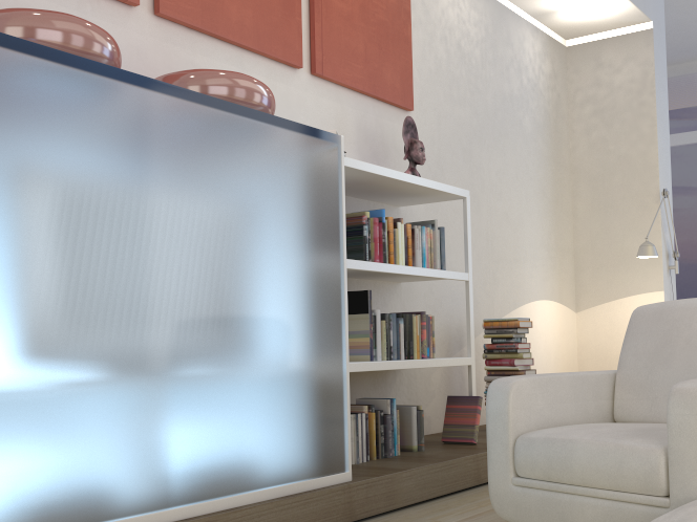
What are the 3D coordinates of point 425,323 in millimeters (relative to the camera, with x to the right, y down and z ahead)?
(398, 324, 4832)

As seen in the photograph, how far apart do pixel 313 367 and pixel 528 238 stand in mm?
3862

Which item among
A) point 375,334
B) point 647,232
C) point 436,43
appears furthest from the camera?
point 647,232

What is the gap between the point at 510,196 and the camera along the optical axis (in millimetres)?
6830

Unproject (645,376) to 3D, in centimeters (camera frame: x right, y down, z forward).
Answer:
(114, 45, 363)

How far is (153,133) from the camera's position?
2.92 m

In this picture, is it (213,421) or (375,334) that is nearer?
(213,421)

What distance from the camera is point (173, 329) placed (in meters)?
2.92

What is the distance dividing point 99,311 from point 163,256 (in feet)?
1.05

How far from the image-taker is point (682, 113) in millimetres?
14786

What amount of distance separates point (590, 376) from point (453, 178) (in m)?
2.61

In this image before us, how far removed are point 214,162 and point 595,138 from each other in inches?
209

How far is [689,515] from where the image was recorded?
8.83 feet

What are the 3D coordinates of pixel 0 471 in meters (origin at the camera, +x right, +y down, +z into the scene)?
(-0.90, 0.55, 2.36)

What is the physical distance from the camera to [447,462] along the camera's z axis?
14.1 ft

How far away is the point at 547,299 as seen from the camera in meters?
7.28

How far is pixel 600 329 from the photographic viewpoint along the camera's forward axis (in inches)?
301

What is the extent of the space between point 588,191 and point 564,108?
2.35ft

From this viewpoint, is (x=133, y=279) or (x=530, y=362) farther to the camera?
(x=530, y=362)

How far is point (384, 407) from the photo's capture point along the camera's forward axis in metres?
4.51

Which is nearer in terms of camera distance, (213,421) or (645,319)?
(213,421)

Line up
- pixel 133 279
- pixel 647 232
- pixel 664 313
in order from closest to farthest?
pixel 133 279
pixel 664 313
pixel 647 232

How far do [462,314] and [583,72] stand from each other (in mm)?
2891
